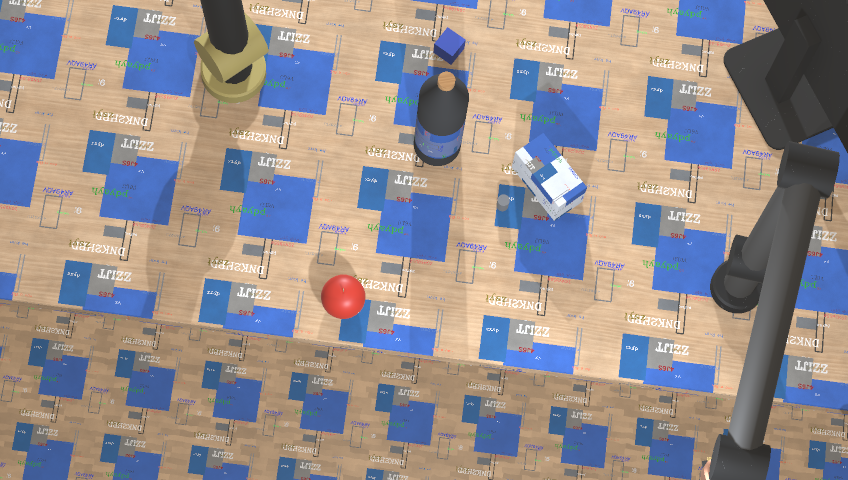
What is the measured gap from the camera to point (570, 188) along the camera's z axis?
396.3 cm

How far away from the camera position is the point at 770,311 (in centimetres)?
339.3

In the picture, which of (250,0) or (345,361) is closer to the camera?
(250,0)

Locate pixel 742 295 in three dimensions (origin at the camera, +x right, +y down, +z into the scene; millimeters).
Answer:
(573, 100, 3947)

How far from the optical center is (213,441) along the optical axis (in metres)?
4.695

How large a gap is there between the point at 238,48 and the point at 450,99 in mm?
406

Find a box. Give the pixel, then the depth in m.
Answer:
(549, 176), 3.968 m

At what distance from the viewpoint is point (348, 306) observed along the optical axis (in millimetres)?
3891

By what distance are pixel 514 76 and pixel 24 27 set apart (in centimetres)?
92.1

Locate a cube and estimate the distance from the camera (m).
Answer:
(449, 46), 4.081 m

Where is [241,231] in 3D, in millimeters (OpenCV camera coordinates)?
(-332, -15, 3993)

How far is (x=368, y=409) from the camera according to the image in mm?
4732

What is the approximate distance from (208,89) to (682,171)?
0.891 meters

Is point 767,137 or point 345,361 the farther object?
point 345,361

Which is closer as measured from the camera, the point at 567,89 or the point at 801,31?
the point at 801,31

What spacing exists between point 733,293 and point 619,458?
0.872 meters

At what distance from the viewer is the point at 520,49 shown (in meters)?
4.132

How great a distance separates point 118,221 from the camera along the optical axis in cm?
398.8

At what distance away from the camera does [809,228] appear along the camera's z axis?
3.400m
